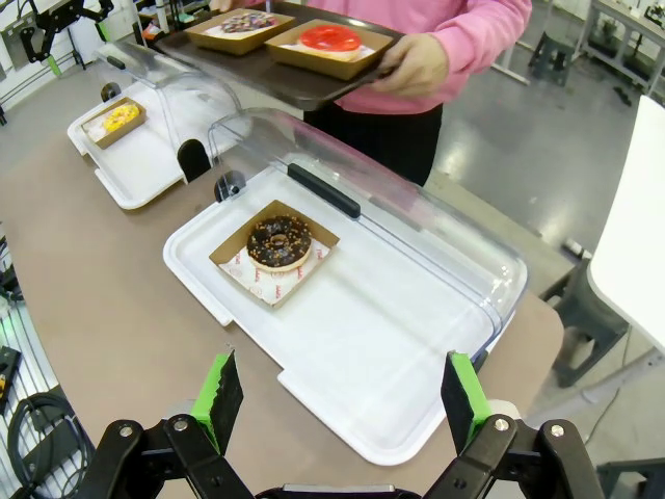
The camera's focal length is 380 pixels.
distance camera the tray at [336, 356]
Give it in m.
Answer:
0.463 m.
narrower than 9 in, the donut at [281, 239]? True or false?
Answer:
True.
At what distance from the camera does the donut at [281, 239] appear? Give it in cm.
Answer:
53.7 cm.
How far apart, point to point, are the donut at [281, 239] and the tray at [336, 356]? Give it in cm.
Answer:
18.4 cm.
